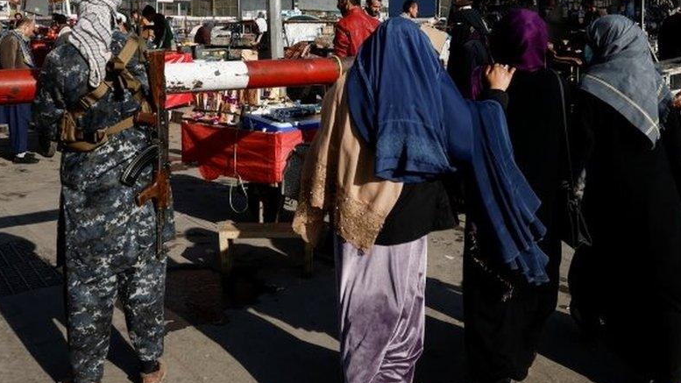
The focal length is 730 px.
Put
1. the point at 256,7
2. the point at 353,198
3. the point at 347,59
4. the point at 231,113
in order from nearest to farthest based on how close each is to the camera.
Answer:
1. the point at 353,198
2. the point at 347,59
3. the point at 231,113
4. the point at 256,7

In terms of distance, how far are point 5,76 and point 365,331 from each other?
187 centimetres

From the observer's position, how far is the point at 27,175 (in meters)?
8.27

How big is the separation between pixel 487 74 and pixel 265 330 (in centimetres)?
190

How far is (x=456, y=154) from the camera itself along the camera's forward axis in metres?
2.73

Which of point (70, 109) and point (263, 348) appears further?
point (263, 348)

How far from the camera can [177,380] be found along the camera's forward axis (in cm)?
343

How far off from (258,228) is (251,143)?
0.64 meters

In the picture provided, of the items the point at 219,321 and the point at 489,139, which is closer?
the point at 489,139

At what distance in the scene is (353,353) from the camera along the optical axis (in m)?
2.90

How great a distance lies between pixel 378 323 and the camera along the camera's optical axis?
2.88 metres

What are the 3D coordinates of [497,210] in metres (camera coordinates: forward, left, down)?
(2.83, -0.61, 0.07)

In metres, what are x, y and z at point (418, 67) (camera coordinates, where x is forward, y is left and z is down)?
(2.59, -0.28, -0.44)

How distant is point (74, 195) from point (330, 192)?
3.48 feet

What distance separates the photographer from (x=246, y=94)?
769 cm

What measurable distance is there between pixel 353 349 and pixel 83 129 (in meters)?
1.38

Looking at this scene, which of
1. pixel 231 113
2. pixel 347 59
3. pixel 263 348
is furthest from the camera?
pixel 231 113

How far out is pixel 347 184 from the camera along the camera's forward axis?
274 cm

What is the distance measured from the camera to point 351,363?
2.90 m

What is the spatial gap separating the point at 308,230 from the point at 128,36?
110 centimetres

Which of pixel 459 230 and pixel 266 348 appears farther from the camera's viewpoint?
pixel 459 230

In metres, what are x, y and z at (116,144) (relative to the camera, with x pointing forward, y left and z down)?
(3.04, 0.92, -0.20)

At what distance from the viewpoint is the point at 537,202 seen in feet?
9.33
